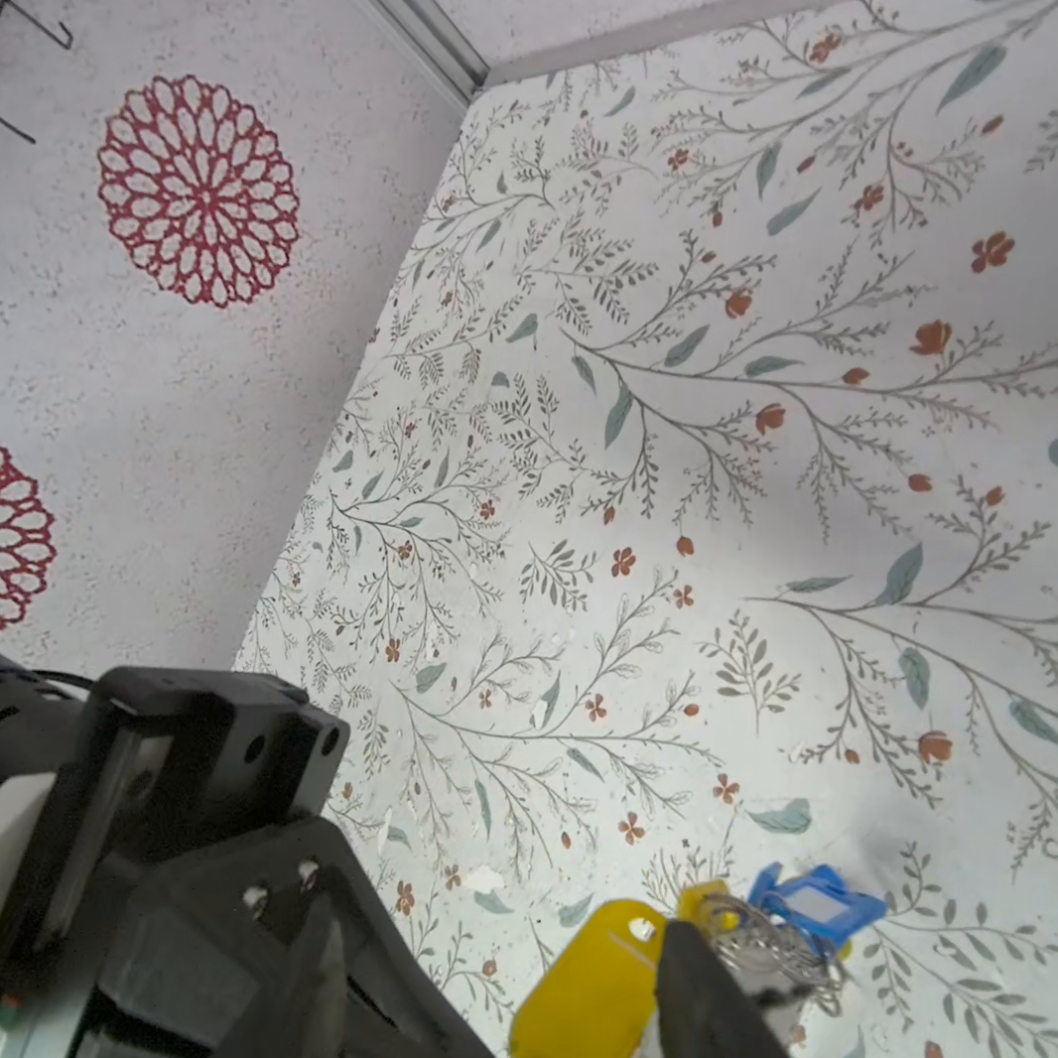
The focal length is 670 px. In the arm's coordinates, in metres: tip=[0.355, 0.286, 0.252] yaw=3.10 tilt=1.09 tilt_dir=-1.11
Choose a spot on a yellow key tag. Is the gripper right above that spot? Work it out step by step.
Yellow key tag: pixel (584, 1014)
Where the gripper would land: (913, 922)
Gap right in the image ≈ -0.021 m
Gap up in the image ≈ -0.013 m
Image right, in the arm's axes = (cos(yaw), sin(yaw)) = (cos(3.10), sin(3.10)) = (-0.999, 0.042)
Image up, in the arm's axes = (-sin(yaw), cos(yaw)) = (-0.042, -0.999)
Move = gap right * image right + gap up * image up = -0.021 * (-0.999, 0.042) + (-0.013) * (-0.042, -0.999) = (0.022, 0.012) m
Target = tip + move = (0.355, 0.286) + (0.022, 0.012) = (0.377, 0.298) m
Length of the move = sqrt(0.022^2 + 0.012^2) = 0.025 m
Lined up (within 0.02 m)? 0.025 >= 0.02, so no
